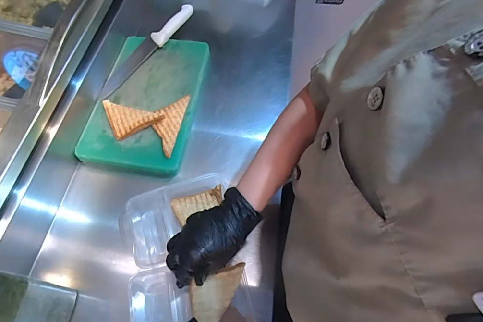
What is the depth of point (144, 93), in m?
0.609
